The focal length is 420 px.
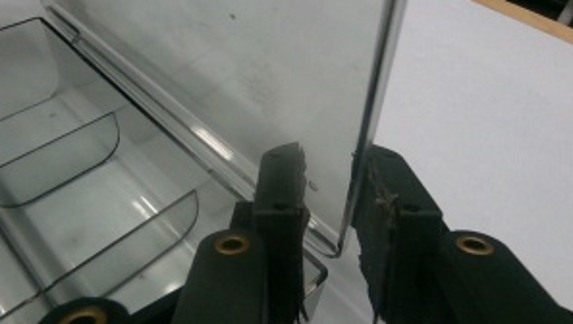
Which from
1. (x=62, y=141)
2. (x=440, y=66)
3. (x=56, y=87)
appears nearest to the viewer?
(x=62, y=141)

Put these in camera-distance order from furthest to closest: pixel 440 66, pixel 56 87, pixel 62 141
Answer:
pixel 440 66 → pixel 56 87 → pixel 62 141

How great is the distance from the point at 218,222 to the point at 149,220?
0.091 feet

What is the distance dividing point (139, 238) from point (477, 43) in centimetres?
25.6

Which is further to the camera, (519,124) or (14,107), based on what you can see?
(519,124)

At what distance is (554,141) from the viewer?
0.230 meters

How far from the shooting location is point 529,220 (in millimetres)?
192

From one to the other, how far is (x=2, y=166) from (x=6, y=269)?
54 millimetres

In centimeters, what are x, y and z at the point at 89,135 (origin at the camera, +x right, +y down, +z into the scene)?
(-9.5, -1.3, 20.1)

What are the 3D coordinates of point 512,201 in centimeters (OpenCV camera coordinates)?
(10.7, 1.9, 19.9)

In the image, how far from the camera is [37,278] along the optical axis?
0.502 feet

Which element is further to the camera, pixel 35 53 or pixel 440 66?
pixel 440 66

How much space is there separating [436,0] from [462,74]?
0.098 metres

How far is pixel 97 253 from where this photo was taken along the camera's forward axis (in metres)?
0.158

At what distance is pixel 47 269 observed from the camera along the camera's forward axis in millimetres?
158

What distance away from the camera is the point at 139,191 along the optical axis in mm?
185

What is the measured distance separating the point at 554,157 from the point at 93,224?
23.0 cm

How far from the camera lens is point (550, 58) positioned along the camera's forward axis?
11.29 inches

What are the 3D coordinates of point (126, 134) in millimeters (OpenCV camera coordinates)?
(-75, -13, 196)

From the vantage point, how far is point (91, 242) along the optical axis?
6.58 inches

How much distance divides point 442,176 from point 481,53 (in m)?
0.127

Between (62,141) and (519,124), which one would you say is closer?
(62,141)

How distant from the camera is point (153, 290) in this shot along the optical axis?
155mm
